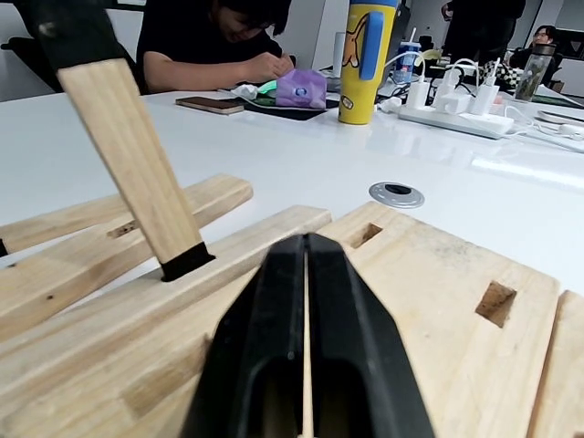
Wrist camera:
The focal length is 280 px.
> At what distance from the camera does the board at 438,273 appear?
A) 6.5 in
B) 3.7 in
A
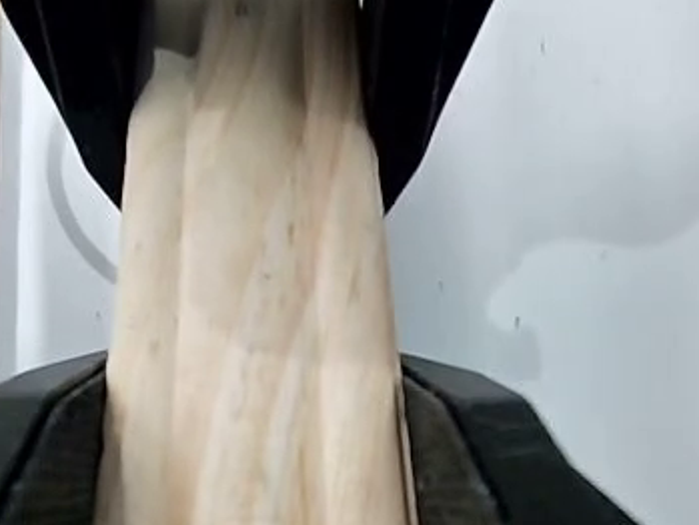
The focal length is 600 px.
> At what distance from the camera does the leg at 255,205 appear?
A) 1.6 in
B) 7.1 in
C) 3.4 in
C
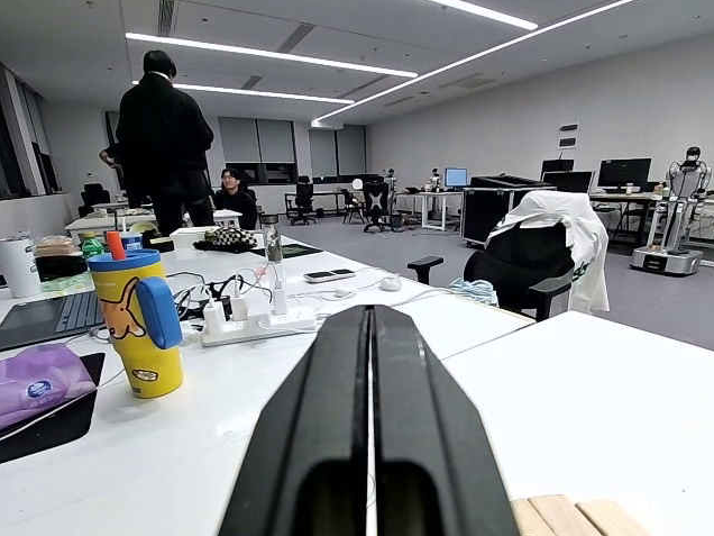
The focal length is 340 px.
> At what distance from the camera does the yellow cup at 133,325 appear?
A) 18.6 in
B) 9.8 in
A
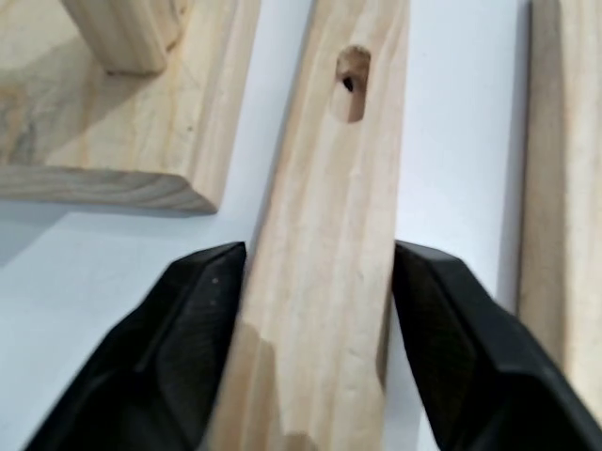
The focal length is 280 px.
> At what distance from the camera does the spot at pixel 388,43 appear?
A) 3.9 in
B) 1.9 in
A
